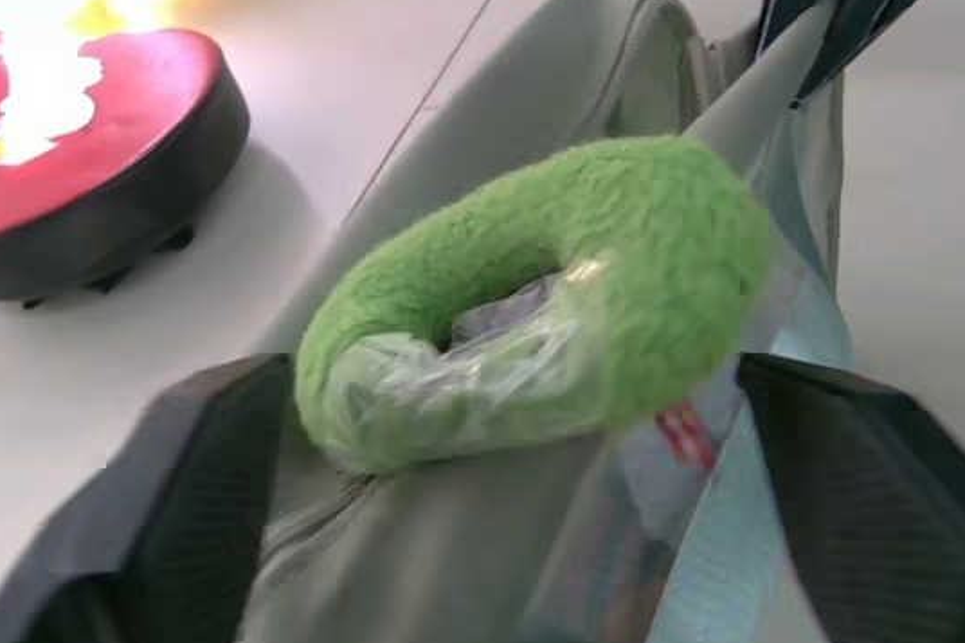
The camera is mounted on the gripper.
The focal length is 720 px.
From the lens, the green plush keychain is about 3.1 inches away.
